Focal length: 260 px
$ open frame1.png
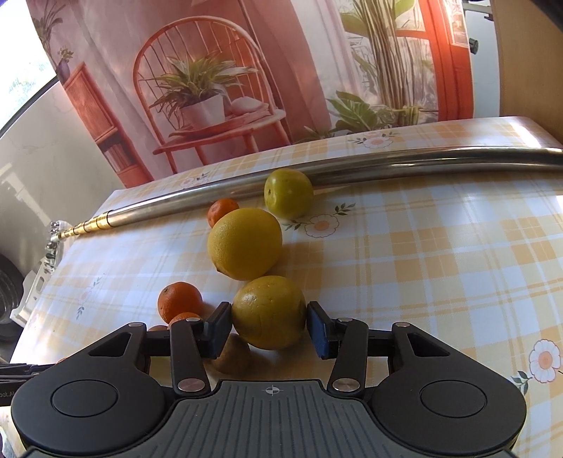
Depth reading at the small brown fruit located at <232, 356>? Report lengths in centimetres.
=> Approx. 15.2 centimetres.
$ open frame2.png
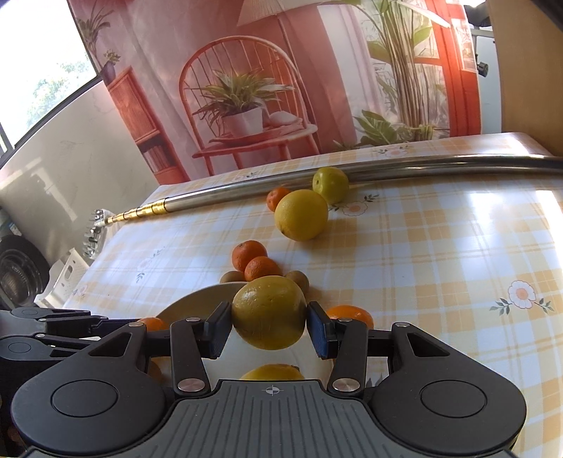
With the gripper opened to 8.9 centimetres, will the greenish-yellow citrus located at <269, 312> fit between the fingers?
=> Yes.
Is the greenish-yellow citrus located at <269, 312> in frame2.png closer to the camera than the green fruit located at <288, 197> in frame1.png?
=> Yes.
